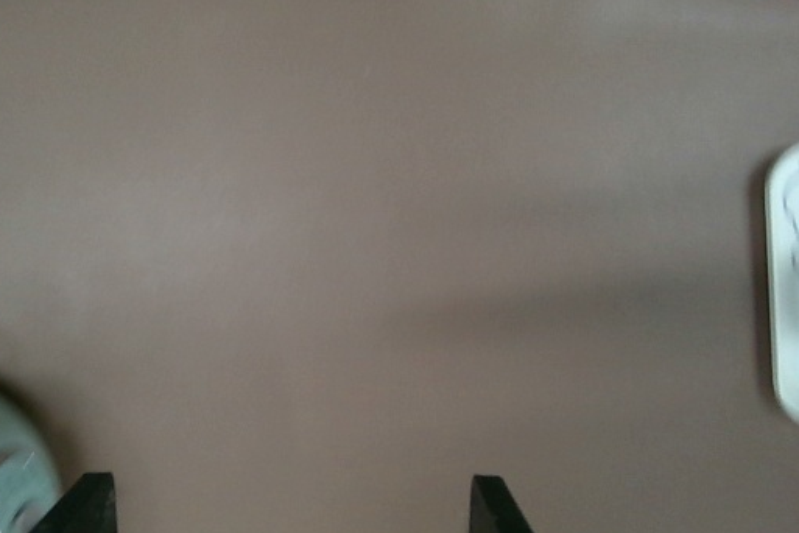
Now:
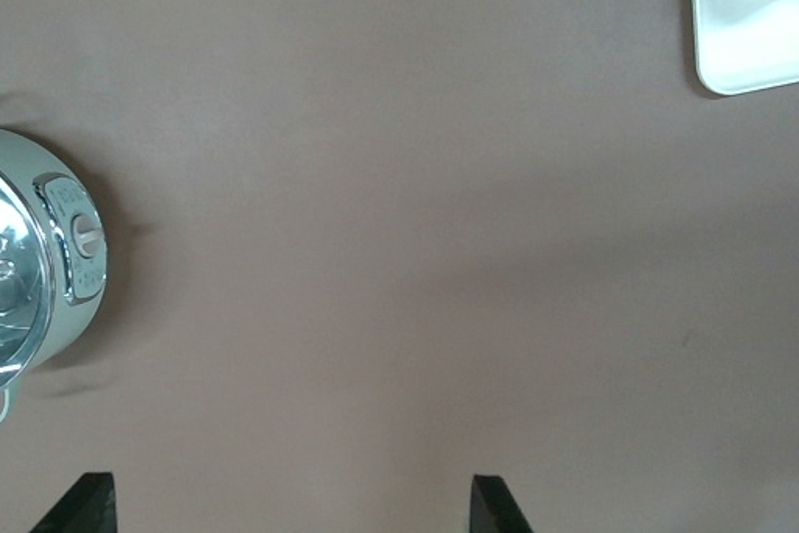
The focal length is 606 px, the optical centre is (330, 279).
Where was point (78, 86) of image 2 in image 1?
[52, 330]
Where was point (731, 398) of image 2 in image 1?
out of view
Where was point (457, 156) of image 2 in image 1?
[481, 451]
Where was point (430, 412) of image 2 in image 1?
out of view
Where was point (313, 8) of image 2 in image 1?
[327, 273]
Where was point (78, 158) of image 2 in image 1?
[43, 407]
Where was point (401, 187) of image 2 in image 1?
[412, 480]
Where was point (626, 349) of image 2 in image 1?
out of view
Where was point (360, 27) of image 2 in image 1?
[379, 298]
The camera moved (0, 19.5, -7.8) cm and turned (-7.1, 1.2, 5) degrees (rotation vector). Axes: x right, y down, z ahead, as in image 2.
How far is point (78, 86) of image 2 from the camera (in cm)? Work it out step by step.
Match in image 1: (52, 330)
Lens distortion: small
With the camera's turn undone = (52, 330) rotated by (7.1, -1.2, -5) degrees = (40, 280)
Parallax in y = 280 - 86 = 194 px
Pixels from centre = 280 - 279 = 1 px
Depth = (focal length * move down - pixels from centre * move ahead) / parallax = (606 * 19.5 - 1 * (-7.8)) / 194 = (11817 - (-7.8)) / 194 = 11824.8 / 194 = 61.0 cm
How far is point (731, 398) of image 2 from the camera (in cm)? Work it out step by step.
Match in image 1: out of view, so can't triangulate
Estimated depth: about 65.7 cm
